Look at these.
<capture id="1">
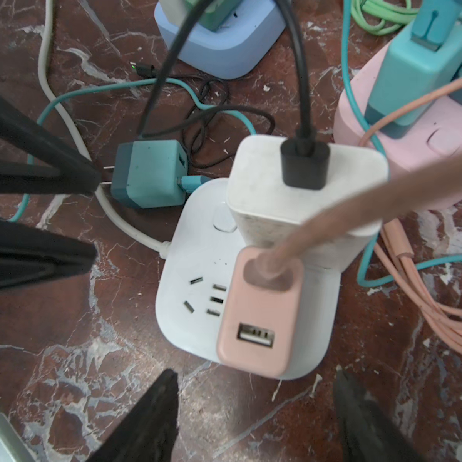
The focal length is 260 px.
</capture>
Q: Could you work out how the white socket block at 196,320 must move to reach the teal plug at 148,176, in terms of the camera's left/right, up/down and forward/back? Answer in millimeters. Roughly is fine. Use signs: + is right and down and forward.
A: -40, -79, 36
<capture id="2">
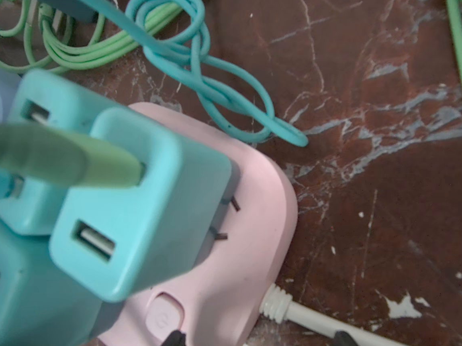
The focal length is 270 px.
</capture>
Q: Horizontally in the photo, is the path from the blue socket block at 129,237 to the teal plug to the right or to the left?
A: left
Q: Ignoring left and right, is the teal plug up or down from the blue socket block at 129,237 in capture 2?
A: down
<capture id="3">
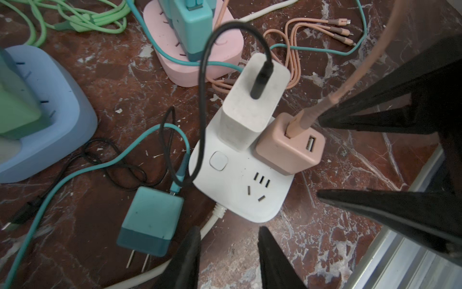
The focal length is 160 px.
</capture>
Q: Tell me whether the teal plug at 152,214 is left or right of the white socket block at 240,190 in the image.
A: left
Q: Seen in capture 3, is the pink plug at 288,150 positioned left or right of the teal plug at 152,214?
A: right
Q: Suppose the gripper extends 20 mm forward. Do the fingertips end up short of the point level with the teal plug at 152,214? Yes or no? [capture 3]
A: Yes
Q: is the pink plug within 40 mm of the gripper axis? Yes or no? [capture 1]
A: Yes
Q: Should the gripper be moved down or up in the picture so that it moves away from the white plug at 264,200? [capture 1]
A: down
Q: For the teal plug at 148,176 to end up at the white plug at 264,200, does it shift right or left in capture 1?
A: right
